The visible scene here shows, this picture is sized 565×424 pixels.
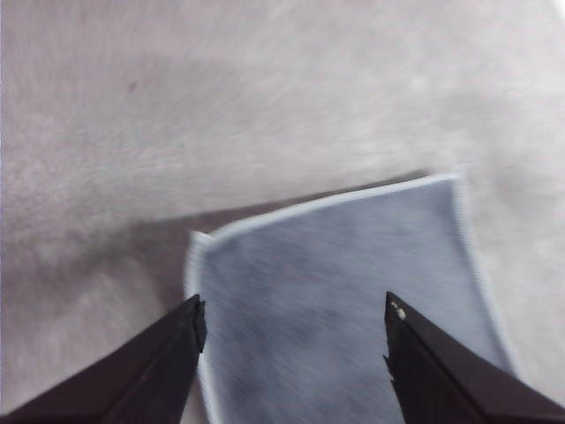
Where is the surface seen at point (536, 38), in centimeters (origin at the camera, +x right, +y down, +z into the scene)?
(37.3, -26.7, 62.0)

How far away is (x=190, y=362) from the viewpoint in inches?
4.24

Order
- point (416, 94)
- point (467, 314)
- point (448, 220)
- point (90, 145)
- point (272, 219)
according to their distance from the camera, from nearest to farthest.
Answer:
1. point (90, 145)
2. point (272, 219)
3. point (467, 314)
4. point (448, 220)
5. point (416, 94)

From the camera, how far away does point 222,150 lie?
9.31 inches

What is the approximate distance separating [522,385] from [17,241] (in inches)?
7.21

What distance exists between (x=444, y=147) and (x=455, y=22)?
0.637 feet

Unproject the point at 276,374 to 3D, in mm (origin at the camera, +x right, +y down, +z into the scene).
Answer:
(-9, 86, 212)

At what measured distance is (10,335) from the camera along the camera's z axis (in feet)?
0.51

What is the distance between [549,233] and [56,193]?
1.534 feet

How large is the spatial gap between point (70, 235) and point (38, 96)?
0.07 meters

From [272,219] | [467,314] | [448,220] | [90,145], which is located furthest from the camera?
[448,220]

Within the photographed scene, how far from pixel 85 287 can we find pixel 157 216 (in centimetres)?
4.6

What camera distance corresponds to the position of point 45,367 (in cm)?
15.9

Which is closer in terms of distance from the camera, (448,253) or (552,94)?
(448,253)

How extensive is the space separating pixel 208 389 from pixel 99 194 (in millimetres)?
106

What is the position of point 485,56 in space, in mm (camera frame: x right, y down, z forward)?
(230, -186, 487)

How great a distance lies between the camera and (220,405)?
0.19 metres

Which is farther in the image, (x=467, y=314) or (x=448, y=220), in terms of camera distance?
(x=448, y=220)

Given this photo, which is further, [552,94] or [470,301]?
[552,94]

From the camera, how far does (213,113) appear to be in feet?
0.79

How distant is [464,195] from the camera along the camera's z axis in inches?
14.47

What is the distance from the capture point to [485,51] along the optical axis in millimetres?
491

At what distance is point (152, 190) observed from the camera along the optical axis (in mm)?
205
